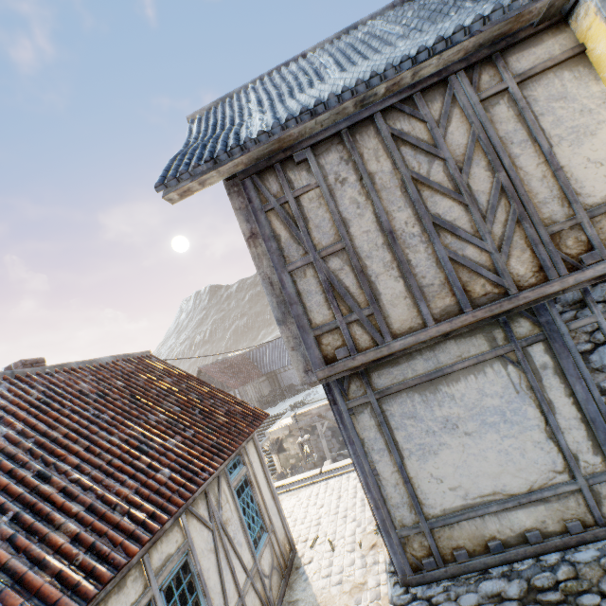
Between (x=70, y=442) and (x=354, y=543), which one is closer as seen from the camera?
(x=70, y=442)

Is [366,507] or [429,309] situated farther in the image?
[366,507]

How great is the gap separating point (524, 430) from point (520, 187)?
9.94ft

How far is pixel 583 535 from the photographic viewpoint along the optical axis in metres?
3.68

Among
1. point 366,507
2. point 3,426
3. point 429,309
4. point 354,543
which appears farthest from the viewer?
point 366,507

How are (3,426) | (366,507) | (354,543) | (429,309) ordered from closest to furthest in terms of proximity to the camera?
(429,309), (3,426), (354,543), (366,507)

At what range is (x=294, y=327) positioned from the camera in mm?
3982

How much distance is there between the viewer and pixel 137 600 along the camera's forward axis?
3436mm

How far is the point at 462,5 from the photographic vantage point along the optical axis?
4.49m

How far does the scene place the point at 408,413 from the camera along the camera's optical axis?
4.18 meters

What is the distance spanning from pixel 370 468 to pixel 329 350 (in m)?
1.83

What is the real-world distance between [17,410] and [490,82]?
823 cm

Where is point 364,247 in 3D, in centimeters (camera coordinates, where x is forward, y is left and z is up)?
(383, -77, 70)

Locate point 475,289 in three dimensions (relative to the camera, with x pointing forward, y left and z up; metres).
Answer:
(3.56, -2.03, 0.16)

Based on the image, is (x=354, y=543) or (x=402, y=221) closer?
(x=402, y=221)

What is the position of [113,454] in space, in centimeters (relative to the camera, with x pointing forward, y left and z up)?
(484, 303, -241)

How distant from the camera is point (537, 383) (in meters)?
3.88

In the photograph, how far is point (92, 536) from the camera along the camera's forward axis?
352cm

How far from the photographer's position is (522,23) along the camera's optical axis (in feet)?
11.2

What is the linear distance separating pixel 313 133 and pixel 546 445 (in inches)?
195

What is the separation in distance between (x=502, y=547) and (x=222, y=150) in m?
6.09

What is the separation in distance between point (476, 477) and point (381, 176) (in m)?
4.11

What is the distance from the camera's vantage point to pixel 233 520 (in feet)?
18.2
